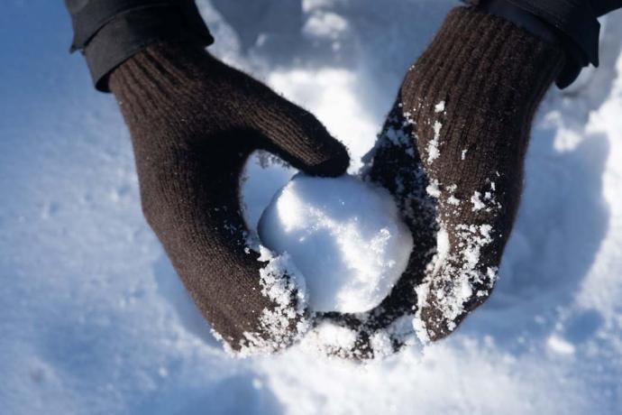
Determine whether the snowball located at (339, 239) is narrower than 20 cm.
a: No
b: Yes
b
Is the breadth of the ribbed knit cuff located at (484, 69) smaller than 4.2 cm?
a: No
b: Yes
a
